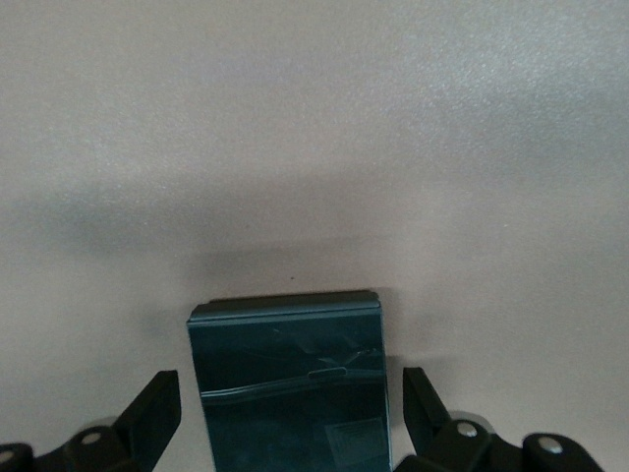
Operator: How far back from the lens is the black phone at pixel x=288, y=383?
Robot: 13.9 cm
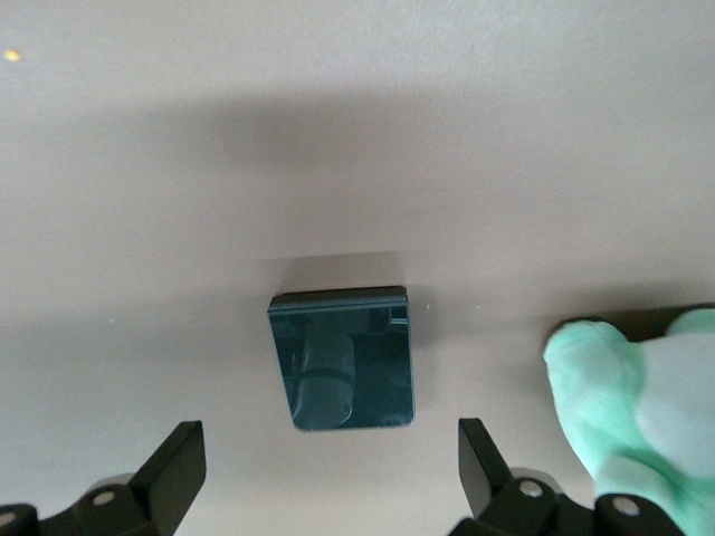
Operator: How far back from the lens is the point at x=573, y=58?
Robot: 17.8 cm
